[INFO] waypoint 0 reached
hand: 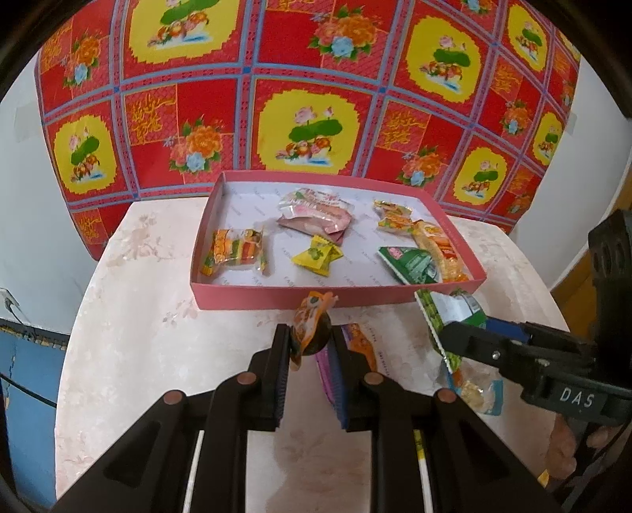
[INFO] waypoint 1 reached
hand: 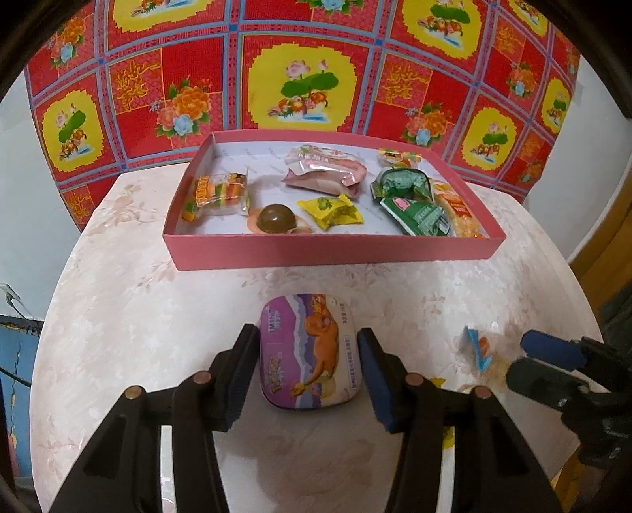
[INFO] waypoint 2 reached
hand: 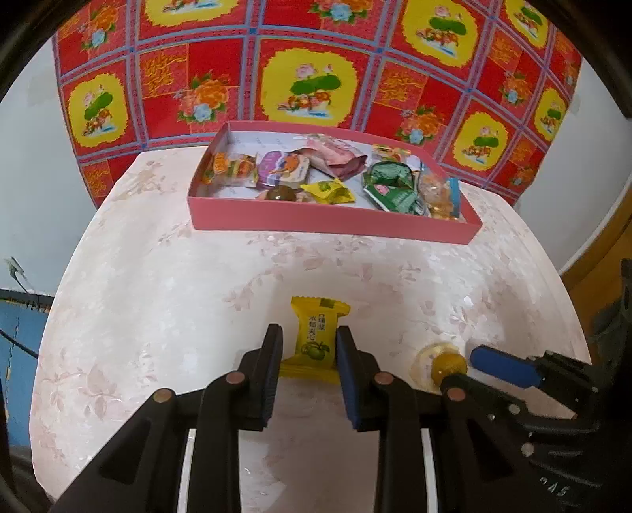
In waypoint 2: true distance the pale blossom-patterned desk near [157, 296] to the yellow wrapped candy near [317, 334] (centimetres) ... 10.9
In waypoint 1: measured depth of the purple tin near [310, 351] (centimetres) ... 10.7
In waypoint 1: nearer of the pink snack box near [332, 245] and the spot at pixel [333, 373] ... spot at pixel [333, 373]
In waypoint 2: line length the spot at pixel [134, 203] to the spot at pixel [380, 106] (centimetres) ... 31.2
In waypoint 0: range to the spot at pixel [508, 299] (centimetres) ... 23.5
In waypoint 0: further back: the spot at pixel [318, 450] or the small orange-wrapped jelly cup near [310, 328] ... spot at pixel [318, 450]
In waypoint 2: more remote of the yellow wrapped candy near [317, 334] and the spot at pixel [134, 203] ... spot at pixel [134, 203]
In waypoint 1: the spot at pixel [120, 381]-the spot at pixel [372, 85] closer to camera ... spot at pixel [120, 381]
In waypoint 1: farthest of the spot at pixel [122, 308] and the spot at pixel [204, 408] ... spot at pixel [122, 308]
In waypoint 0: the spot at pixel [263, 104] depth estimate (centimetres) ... 20.9
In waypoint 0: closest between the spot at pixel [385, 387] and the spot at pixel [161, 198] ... spot at pixel [385, 387]
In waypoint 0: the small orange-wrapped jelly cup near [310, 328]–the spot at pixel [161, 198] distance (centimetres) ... 28.0
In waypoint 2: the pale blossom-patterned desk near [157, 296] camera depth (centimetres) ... 14.0
